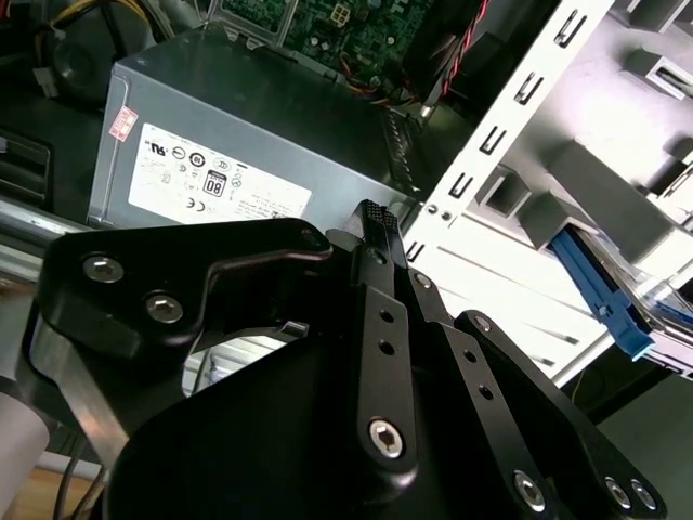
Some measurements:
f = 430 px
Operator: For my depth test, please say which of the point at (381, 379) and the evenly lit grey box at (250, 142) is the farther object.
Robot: The evenly lit grey box at (250, 142)
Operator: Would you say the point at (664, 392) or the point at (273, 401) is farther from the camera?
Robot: The point at (664, 392)
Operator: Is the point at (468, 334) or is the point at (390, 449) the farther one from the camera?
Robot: The point at (468, 334)
